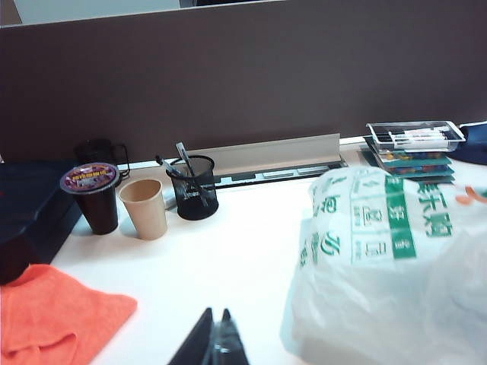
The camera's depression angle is 32 deg.
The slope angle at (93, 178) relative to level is 9 deg.
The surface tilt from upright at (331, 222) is 74 deg.
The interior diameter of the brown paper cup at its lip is 6.6 cm.
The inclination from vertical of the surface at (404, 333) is 25 deg.
